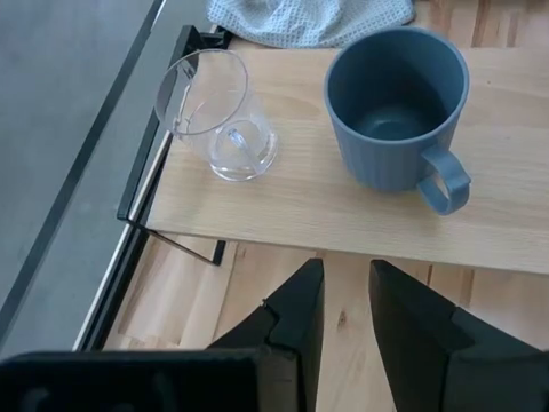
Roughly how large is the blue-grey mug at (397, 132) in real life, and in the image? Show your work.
Physical size ≈ 10.7 cm
Opposite edges: (395, 28), (399, 190)
Size in pixels = √((399 - 395)² + (190 - 28)²) = 162 px
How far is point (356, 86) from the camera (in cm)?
26.4
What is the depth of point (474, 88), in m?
0.311
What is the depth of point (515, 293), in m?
0.382
